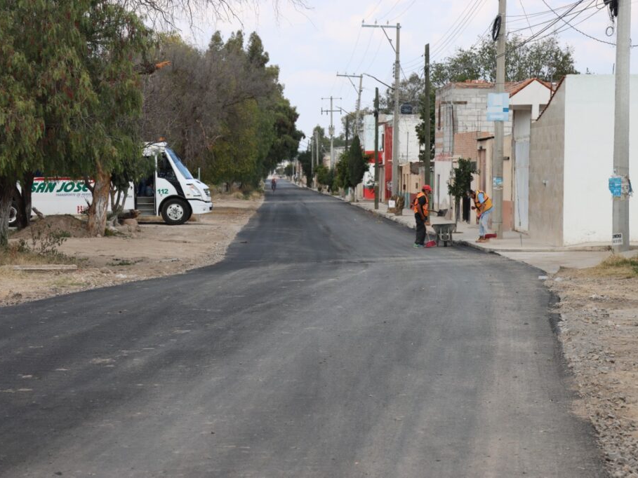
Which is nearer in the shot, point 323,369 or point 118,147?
point 323,369

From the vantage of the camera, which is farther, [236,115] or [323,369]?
[236,115]

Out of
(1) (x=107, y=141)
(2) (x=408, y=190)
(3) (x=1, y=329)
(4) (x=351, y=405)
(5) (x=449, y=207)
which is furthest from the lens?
(2) (x=408, y=190)

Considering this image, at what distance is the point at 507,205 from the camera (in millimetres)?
35630

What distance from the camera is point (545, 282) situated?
17.0 meters

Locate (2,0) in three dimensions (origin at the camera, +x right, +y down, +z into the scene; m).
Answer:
(-5.83, -4.40, 17.52)

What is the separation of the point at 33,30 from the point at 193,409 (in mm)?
12216

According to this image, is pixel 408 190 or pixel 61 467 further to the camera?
pixel 408 190

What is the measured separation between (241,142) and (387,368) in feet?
147

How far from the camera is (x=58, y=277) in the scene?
16907mm

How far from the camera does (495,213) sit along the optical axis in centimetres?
3041

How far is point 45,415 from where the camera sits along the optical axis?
22.5ft

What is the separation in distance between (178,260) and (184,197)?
1695 cm

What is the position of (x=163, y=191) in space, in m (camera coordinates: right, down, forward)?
(-6.37, -1.94, 39.14)

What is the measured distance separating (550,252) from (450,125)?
25.3 m

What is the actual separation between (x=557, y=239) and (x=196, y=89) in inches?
949

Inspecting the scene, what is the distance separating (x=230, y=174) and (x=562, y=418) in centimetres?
5264

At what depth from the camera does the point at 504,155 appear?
3544 centimetres

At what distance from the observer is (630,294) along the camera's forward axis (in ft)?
48.7

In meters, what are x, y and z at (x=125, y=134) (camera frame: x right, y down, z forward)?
(-3.86, -2.08, 19.04)

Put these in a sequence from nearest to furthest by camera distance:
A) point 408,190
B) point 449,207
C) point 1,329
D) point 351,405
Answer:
point 351,405 → point 1,329 → point 449,207 → point 408,190

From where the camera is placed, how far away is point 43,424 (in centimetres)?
660

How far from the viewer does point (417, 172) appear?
192ft
